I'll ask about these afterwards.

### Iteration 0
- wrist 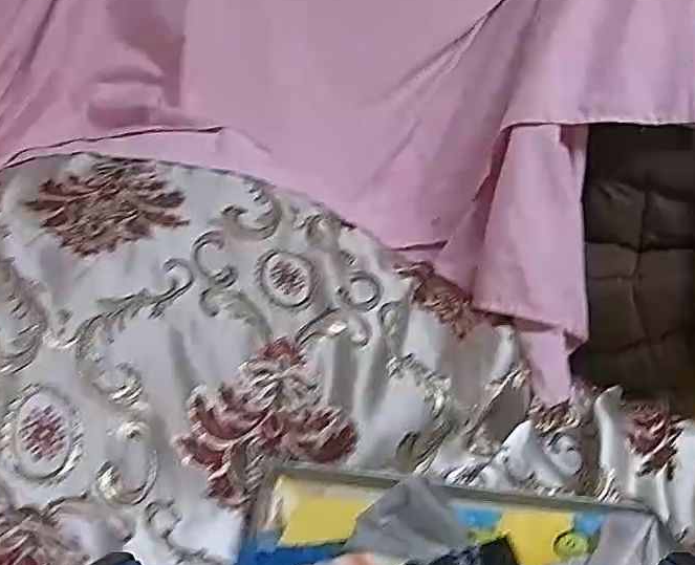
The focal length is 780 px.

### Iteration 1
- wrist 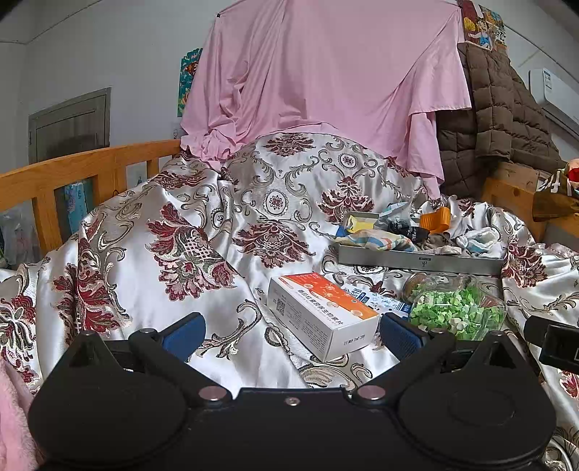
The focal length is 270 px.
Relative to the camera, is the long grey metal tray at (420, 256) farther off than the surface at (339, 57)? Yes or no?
No.
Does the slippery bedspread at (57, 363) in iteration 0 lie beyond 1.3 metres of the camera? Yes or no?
No.
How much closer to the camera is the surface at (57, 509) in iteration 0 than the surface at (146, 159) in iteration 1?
0.162 metres.
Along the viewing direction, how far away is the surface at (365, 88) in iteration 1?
1.070 metres.
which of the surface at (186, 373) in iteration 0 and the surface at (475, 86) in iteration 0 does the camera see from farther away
The surface at (475, 86) in iteration 0.
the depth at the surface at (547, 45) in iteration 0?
0.958 metres.
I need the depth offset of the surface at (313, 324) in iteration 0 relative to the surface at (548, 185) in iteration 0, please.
-0.167 metres.
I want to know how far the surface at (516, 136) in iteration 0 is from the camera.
0.935 metres.
